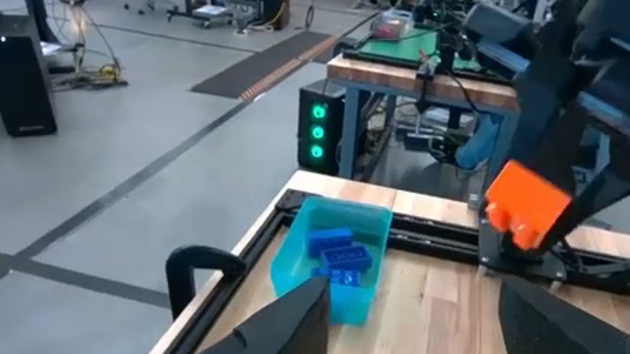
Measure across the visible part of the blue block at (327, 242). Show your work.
Physical size ≈ 6.1 cm
Edge pixels: (308, 244), (352, 240)
Size in the image = √((352 − 308)² + (244 − 240)²) = 44 px
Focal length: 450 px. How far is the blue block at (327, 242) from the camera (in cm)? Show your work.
Distance = focal length × physical size ÷ size in the image = 450 × 6.1 ÷ 44 = 62.4 cm
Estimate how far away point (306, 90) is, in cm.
247.6
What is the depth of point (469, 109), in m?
1.559
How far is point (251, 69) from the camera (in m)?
4.266
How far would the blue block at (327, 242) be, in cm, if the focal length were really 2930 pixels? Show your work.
Distance = focal length × physical size ÷ size in the image = 2930 × 6.1 ÷ 44 = 406.2 cm
